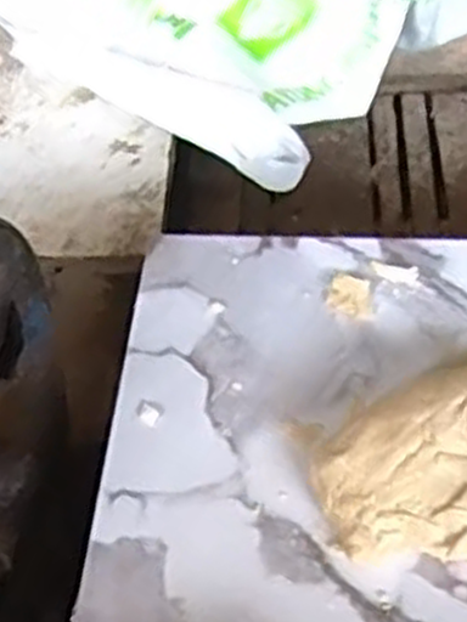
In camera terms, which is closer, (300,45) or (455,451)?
(455,451)

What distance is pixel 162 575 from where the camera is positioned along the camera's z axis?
1.513ft

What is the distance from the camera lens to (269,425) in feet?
1.66

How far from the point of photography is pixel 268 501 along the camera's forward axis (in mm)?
480

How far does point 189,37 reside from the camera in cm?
93.0

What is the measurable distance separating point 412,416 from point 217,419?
11.1 centimetres

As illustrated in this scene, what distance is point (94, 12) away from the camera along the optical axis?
95.8cm

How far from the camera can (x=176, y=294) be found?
566mm

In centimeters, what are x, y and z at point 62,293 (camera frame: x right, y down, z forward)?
(-15.4, -1.6, 88.3)

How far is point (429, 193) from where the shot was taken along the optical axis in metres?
1.13

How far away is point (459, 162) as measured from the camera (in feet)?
3.79

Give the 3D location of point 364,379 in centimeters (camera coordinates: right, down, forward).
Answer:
(7.1, 3.7, 52.1)

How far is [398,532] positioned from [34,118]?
2.240 feet

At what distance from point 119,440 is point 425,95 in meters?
0.85

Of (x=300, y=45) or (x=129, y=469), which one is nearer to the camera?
(x=129, y=469)

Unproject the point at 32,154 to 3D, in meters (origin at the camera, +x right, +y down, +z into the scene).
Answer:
(-0.196, -0.153, 0.956)

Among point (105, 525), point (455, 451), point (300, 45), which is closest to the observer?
point (455, 451)

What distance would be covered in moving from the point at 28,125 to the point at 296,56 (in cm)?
27.6

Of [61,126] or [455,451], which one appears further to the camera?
[61,126]

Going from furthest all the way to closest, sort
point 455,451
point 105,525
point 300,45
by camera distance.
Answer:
point 300,45 > point 105,525 > point 455,451

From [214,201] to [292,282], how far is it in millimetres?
551

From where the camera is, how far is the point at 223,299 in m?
0.56

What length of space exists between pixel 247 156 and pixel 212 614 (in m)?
0.50
